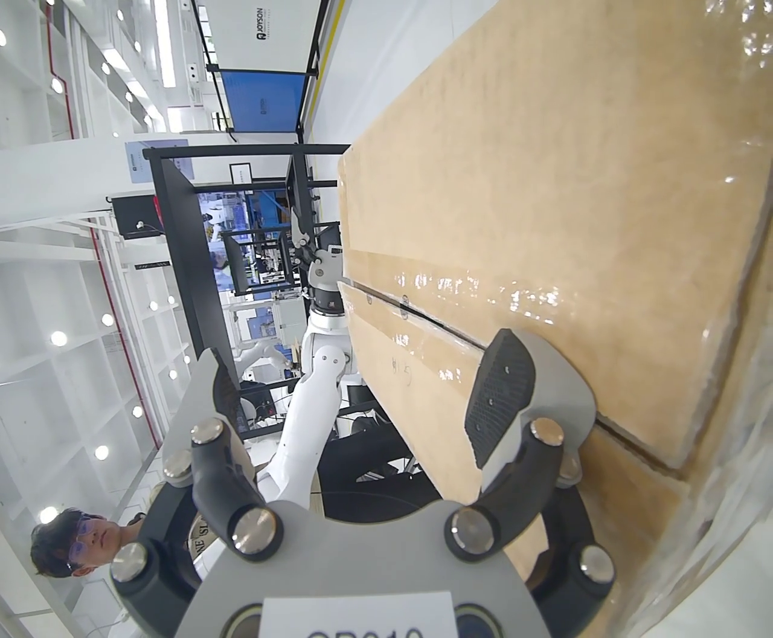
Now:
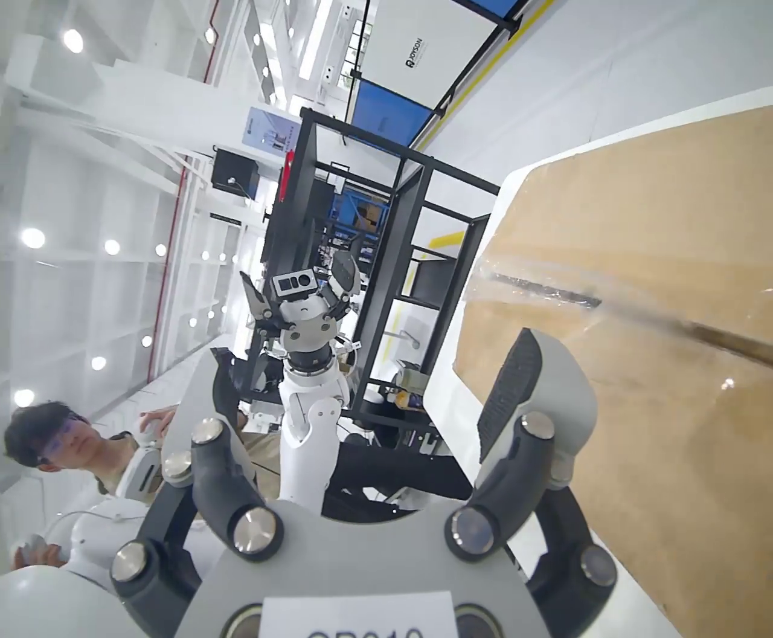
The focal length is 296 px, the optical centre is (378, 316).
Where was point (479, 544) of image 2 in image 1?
on the gripper
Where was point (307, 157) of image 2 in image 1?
[175, 191]
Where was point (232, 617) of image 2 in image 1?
on the gripper
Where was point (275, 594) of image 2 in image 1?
on the gripper
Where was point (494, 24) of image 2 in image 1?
out of view
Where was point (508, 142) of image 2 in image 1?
[389, 82]
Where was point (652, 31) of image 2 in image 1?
out of view
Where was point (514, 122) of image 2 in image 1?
[388, 59]
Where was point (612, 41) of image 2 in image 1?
out of view
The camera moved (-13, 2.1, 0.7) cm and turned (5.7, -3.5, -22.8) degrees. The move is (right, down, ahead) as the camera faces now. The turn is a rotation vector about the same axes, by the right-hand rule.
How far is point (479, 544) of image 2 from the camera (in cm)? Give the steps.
Match in image 1: it moves with the camera, so can't triangulate
Estimated depth ~ 5.6 cm
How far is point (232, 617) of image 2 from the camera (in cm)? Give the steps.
Match in image 1: it moves with the camera, so can't triangulate
Estimated depth ~ 5.3 cm
